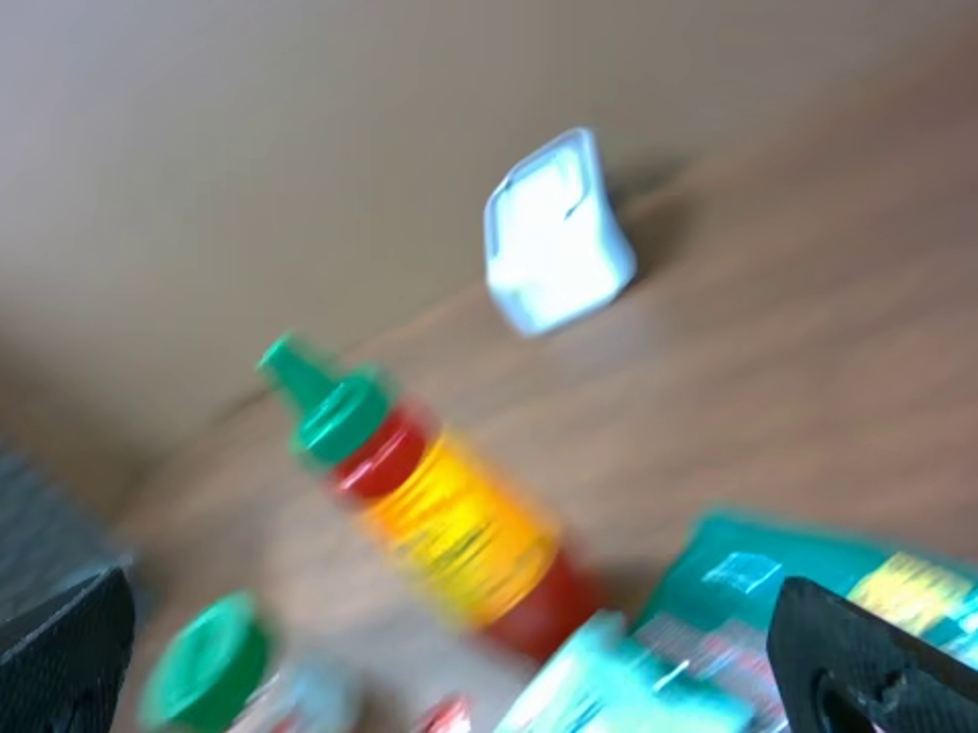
Input: How far is the sauce bottle at (465, 536) displaced sideways from the gripper fingers (millimeters)?
Output: 4 mm to the right
Input: Determine the axial distance between the fingertips and the sauce bottle at (465, 536). Use millimeters.
Output: approximately 129 mm
